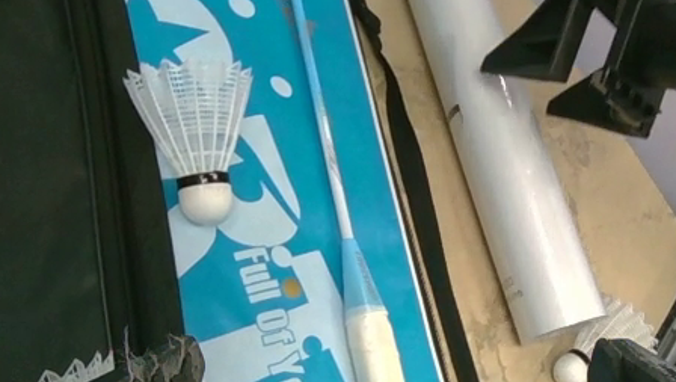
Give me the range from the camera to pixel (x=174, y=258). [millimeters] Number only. 332
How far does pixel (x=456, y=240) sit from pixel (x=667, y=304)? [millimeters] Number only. 277
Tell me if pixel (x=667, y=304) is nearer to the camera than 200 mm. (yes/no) no
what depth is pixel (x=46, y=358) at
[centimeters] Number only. 29.2
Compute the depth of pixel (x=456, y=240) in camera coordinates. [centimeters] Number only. 47.1
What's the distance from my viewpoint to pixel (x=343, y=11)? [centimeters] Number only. 49.3
